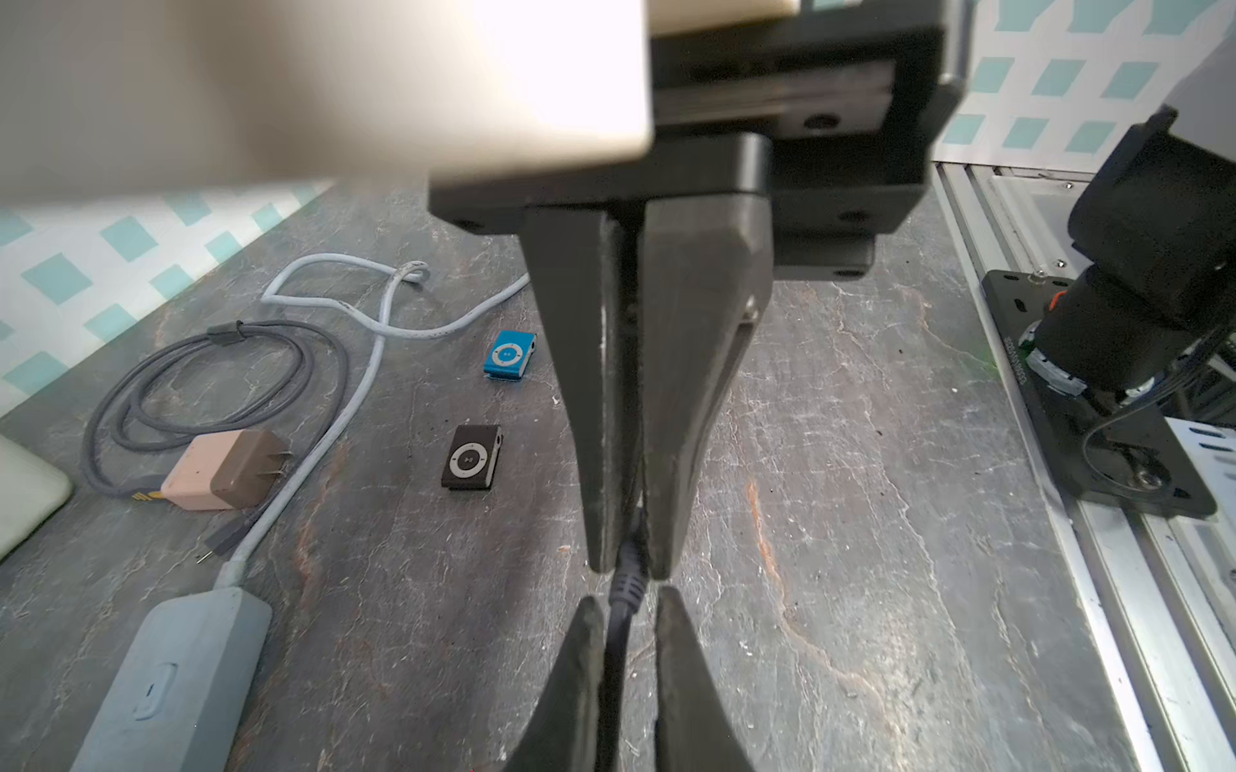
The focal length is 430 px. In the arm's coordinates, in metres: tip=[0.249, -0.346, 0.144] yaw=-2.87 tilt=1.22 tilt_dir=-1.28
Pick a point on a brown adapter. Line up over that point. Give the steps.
Brown adapter: pixel (225, 473)
Going straight down, the gripper lands at: (625, 618)
Offset right in the picture ≈ -0.240 m
Offset up in the picture ≈ 0.104 m
Picture right, in the arm's axes = (cos(yaw), sin(yaw)) = (cos(-2.87), sin(-2.87)) = (-0.963, -0.268)
Picture up, in the arm's axes = (-sin(yaw), cos(yaw)) = (0.268, -0.963)
Move = offset right × picture right + offset up × picture up = -0.240 × (-0.963, -0.268) + 0.104 × (0.268, -0.963) = (0.259, -0.036) m
Target = tip + move = (0.249, -0.346) + (0.259, -0.036) = (0.508, -0.382) m
Length of the move = √(0.259² + (-0.036)²) = 0.261 m
Already lined up (within 0.02 m)? 0.261 ≥ 0.02, so no
